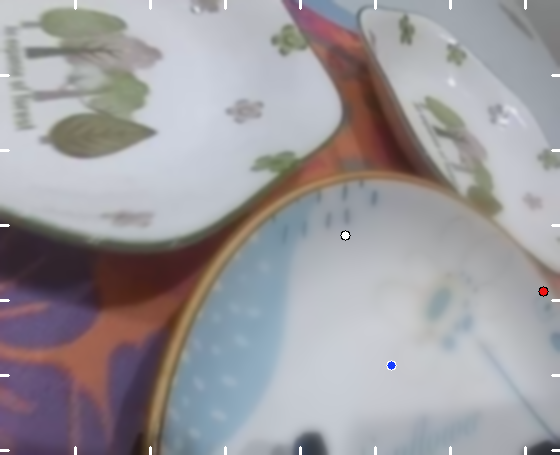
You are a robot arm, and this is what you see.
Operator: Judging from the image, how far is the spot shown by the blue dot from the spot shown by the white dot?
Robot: approx. 0.048 m
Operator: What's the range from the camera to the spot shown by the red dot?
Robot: approx. 0.186 m
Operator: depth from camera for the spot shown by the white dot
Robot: approx. 0.159 m
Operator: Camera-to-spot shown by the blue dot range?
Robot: approx. 0.160 m
